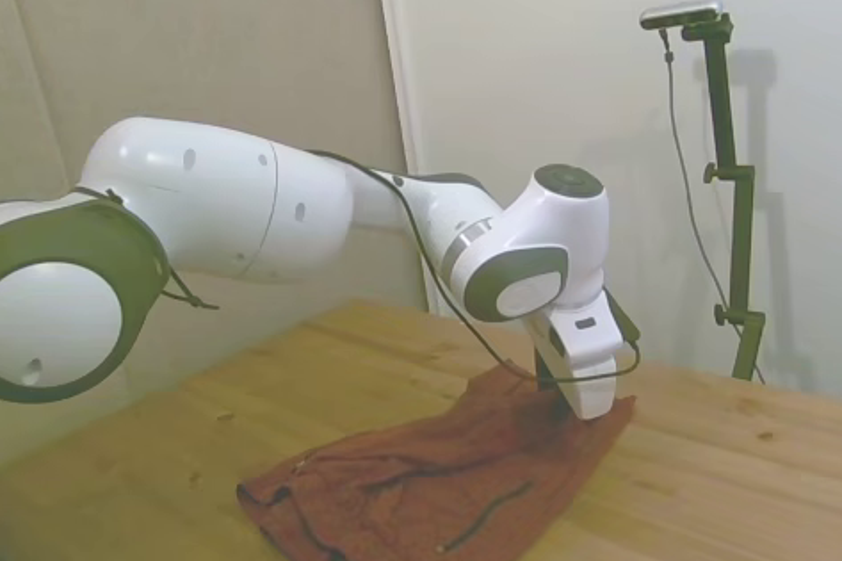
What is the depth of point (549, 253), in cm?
65.3
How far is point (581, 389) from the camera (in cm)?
71.5
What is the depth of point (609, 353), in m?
0.711
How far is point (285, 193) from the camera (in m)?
0.489
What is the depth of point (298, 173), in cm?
50.2
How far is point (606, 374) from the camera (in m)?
0.719
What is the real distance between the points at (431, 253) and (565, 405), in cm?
27.2
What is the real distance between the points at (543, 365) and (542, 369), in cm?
0.6
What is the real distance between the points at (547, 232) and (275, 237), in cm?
26.9
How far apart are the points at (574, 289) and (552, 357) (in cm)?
11.5
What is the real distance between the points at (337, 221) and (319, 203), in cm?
2.1
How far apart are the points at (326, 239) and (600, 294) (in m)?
0.340
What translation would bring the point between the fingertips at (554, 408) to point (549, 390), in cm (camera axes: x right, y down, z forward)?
-0.6, -2.1, 0.6
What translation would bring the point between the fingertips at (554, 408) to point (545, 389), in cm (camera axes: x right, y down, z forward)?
-1.1, -2.4, 0.2
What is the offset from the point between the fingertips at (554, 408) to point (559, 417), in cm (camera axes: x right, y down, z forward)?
0.1, 0.1, -3.7
